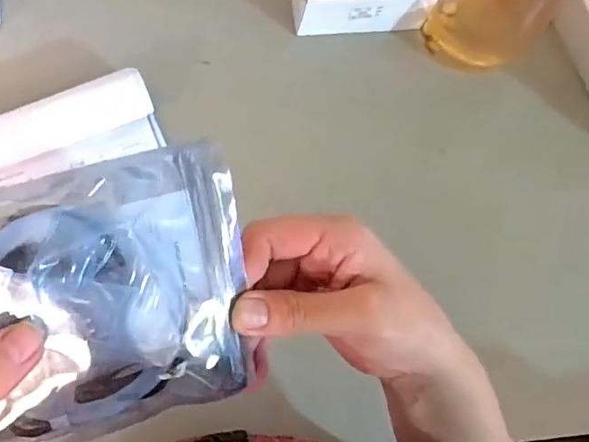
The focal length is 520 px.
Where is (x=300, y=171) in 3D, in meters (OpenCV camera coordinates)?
(0.001, -0.066, 0.711)

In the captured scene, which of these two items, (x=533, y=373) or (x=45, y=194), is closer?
(x=45, y=194)

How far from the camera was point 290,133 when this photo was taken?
0.71m

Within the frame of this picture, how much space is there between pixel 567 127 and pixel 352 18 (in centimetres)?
27.5

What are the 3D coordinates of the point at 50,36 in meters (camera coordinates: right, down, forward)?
(-0.311, -0.236, 0.613)

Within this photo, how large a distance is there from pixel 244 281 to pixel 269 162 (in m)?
0.47

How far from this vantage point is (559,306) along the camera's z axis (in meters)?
0.63

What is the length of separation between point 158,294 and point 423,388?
0.16m

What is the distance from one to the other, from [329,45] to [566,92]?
27.4 cm

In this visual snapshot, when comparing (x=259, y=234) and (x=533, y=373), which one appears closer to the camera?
(x=259, y=234)

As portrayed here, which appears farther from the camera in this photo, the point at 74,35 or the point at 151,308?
the point at 74,35

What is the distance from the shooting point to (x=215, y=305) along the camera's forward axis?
0.814 feet

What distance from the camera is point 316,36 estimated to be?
673mm

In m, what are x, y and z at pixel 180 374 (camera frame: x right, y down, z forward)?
(-0.055, 0.073, 0.241)

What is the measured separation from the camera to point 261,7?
67.7 cm

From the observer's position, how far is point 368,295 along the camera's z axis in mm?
256

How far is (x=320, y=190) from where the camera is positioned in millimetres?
711

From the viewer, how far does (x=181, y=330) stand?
9.44 inches

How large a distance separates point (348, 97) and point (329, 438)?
0.42m

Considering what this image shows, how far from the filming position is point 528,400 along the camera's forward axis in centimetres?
62.0

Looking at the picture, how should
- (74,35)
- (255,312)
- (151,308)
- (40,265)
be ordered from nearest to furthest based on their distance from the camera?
(40,265), (151,308), (255,312), (74,35)

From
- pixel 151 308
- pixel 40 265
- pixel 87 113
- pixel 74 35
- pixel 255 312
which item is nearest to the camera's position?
pixel 40 265

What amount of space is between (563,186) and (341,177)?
23.9 centimetres
